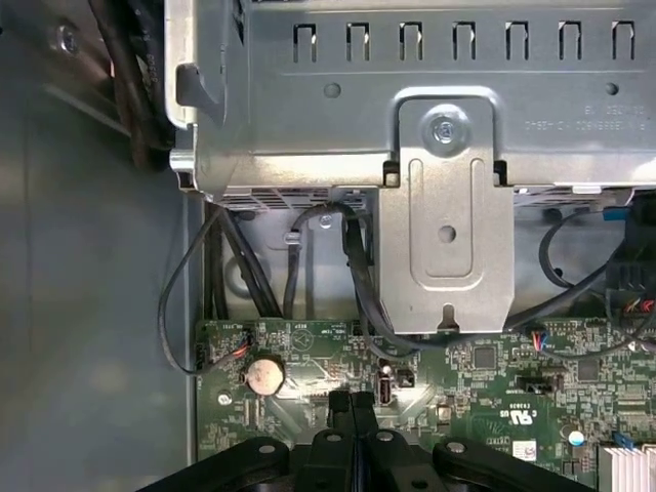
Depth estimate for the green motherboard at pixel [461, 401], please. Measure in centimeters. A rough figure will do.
23
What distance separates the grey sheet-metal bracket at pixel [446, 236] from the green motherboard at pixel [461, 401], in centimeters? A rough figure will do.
13
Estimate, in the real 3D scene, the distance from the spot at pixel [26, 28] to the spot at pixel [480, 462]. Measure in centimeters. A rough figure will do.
16
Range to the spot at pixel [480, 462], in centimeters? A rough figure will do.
10
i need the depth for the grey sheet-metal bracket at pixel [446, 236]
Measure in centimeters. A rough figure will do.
15
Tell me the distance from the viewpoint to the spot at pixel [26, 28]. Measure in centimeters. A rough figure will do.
11
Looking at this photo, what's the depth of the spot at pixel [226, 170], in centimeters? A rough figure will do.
11
